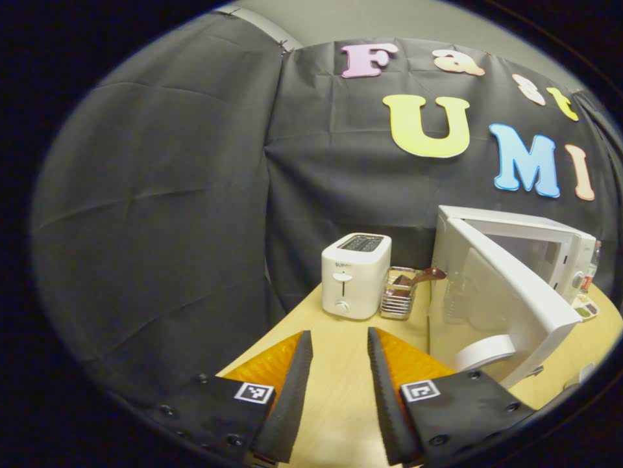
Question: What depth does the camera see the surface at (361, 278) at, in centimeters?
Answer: 41.4 centimeters.

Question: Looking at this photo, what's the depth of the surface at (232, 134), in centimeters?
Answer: 67.4 centimeters.

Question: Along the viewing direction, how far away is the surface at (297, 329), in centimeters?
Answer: 41.9 centimeters.

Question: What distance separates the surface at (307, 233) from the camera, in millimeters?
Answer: 864 millimeters.

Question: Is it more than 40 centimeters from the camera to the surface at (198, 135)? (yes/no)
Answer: Yes.

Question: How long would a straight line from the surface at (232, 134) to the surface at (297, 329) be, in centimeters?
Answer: 77.0 centimeters.

